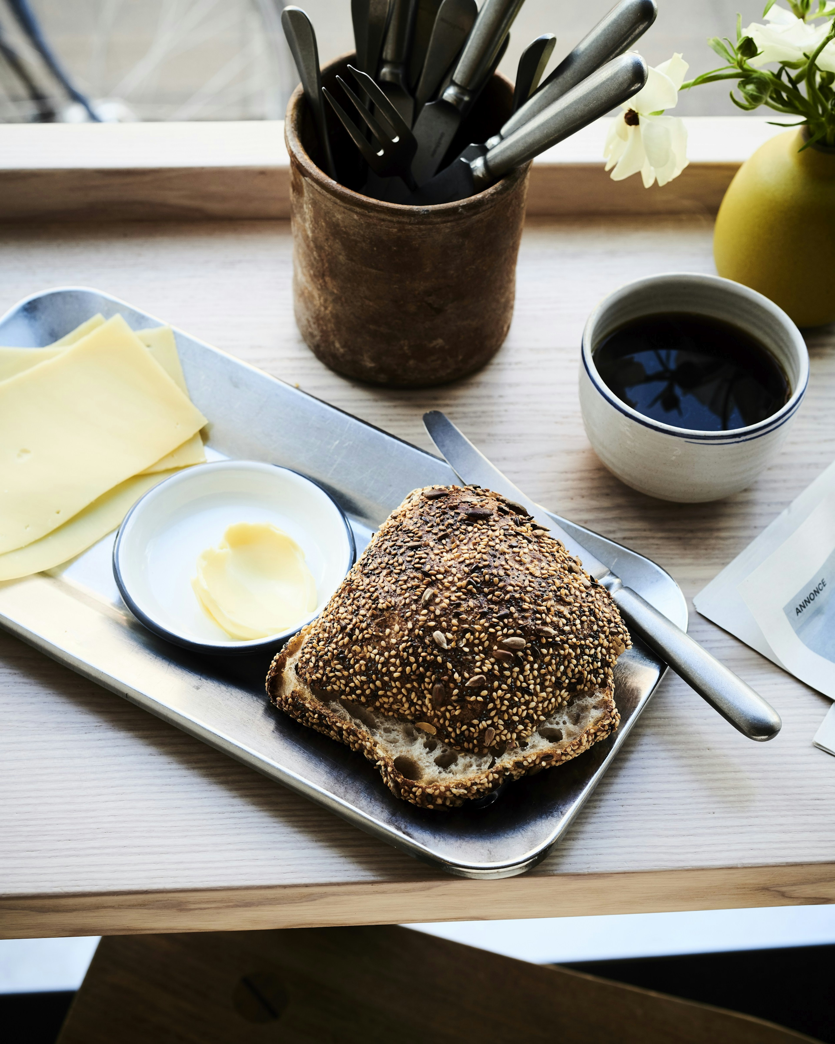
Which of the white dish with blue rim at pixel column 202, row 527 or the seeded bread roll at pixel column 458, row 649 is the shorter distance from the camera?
The seeded bread roll
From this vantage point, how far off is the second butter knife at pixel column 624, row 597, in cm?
Approx. 46.5 centimeters
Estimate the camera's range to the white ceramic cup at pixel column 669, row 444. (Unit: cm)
Approx. 47.7 centimeters
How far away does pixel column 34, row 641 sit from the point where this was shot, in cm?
Approx. 46.2 centimeters
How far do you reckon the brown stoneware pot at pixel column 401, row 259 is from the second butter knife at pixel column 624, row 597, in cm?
Approx. 15.1 centimeters
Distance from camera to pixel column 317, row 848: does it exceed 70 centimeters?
No
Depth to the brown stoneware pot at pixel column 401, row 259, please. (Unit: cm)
Approx. 49.9 centimeters
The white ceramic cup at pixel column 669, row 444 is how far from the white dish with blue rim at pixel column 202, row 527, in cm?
Approx. 17.6 centimeters
